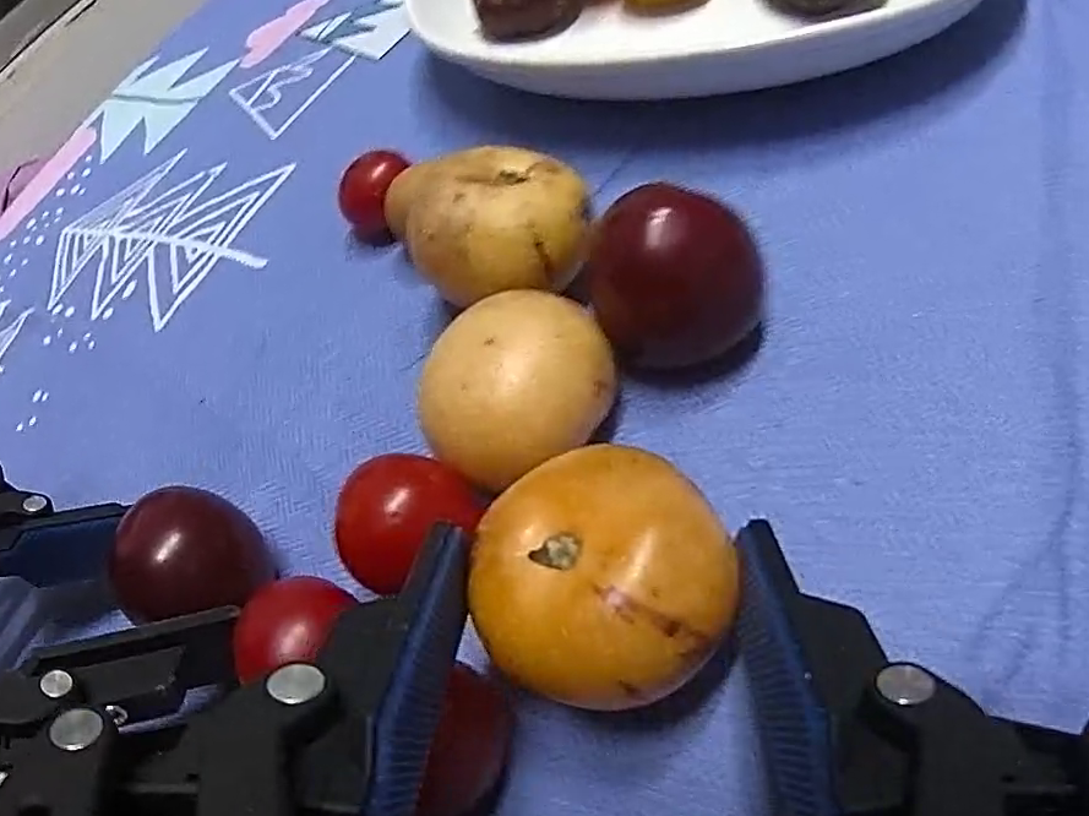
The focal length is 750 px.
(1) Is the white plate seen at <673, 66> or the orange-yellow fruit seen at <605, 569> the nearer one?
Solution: The orange-yellow fruit
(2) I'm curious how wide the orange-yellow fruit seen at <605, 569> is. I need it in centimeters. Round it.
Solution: 4 centimeters
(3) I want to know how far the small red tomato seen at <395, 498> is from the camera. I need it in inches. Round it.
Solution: 6 inches
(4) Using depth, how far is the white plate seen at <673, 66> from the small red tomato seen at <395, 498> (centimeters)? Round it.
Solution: 14 centimeters
